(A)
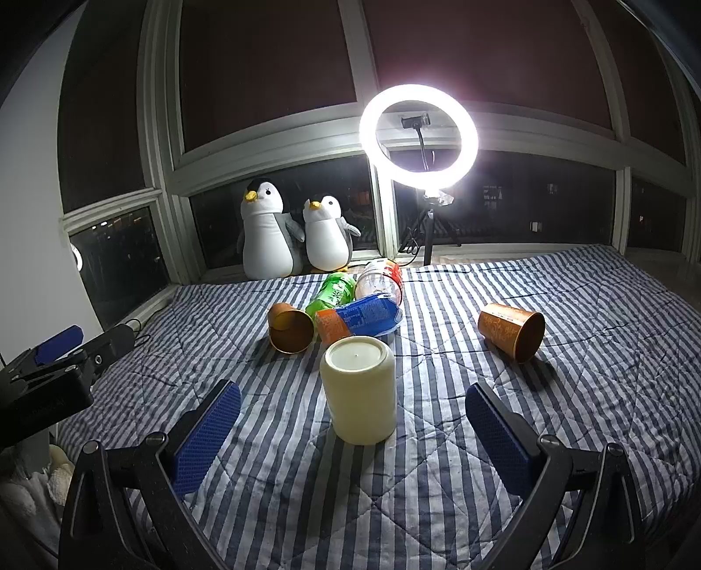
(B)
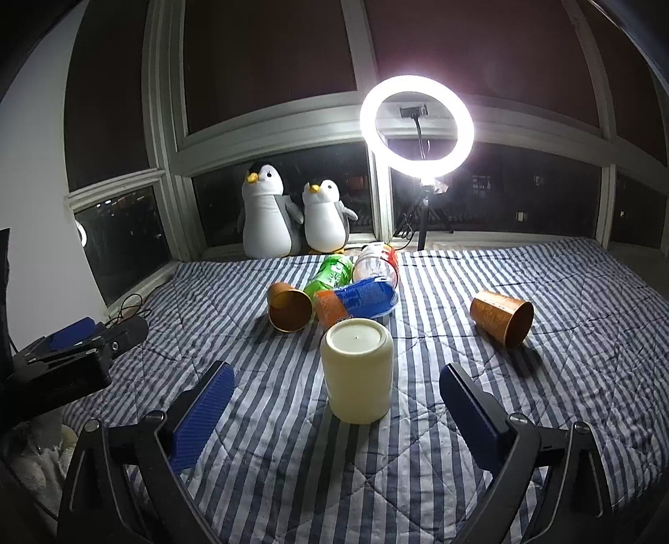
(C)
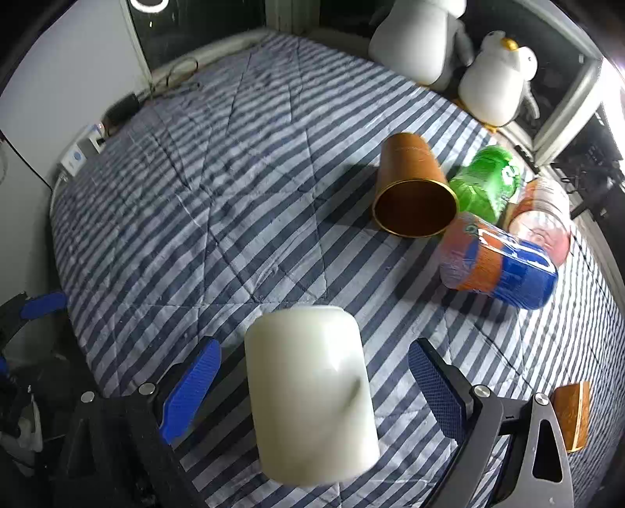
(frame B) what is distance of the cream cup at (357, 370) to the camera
222 mm
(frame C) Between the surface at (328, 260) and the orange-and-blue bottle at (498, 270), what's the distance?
141 mm
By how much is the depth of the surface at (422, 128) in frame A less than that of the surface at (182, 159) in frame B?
156 mm
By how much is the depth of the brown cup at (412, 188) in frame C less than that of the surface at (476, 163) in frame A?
447 mm
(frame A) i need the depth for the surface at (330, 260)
720 mm
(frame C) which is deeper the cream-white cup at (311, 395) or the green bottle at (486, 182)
the green bottle
